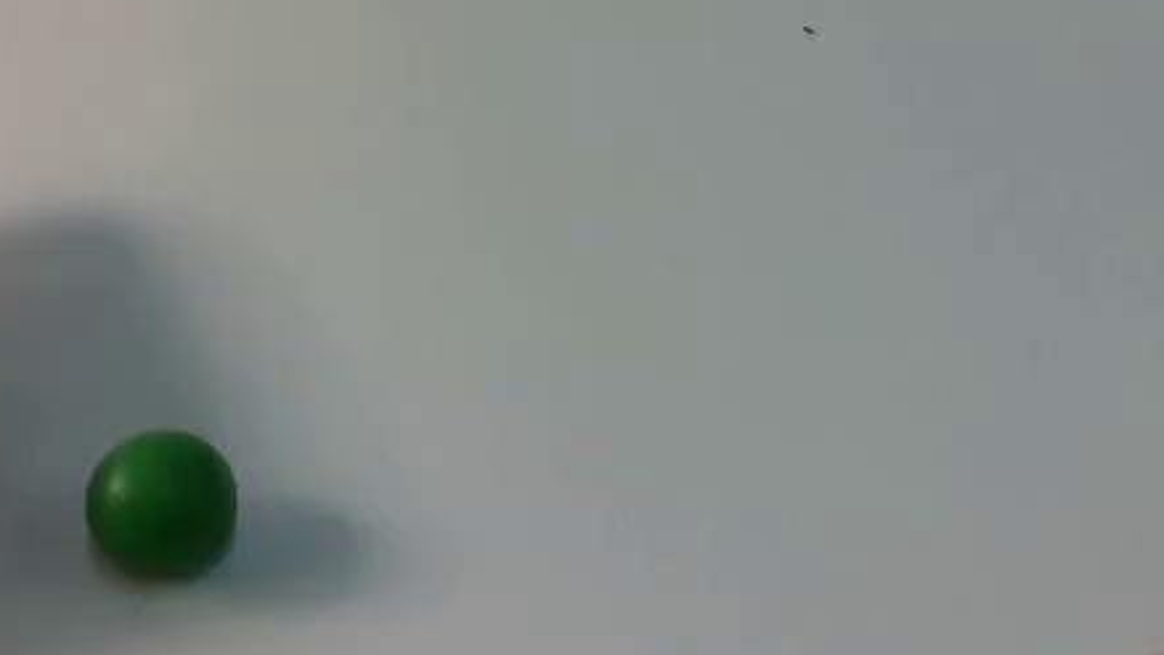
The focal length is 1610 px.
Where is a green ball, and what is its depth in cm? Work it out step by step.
Pixel: (165, 494)
Opposite edges: (88, 505), (234, 505)
Size in pixels = 234 - 88 = 146 px
Actual size: about 4.2 cm
Depth = focal length * actual size / size in pixels = 1610 * 4.2 / 146 = 46.3 cm
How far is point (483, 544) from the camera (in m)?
0.49
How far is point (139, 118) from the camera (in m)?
0.65
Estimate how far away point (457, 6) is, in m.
0.70
